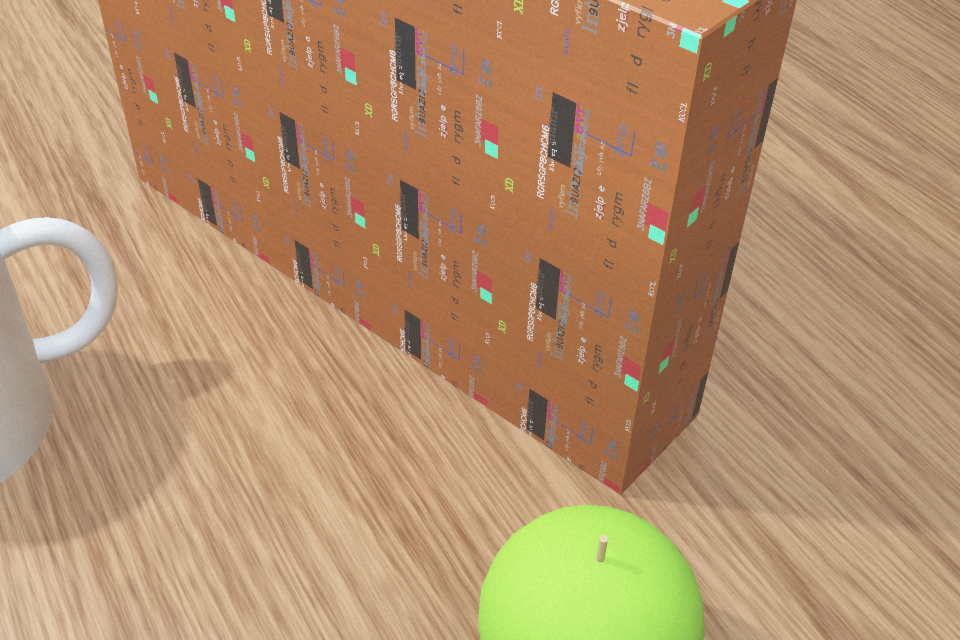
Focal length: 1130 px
Q: For this image, determine the depth of the surface at [944, 353]. (Unit: cm)
A: Approx. 48.7 cm
Q: Which of these two is further from the camera: the surface at [529, 86], the surface at [717, 283]?
A: The surface at [717, 283]
Q: I need to know which of the surface at [834, 287] and the surface at [480, 20] is farther from the camera.
A: The surface at [834, 287]
Q: camera to the surface at [658, 230] distance pls
(Unit: cm)
A: Approx. 34.0 cm
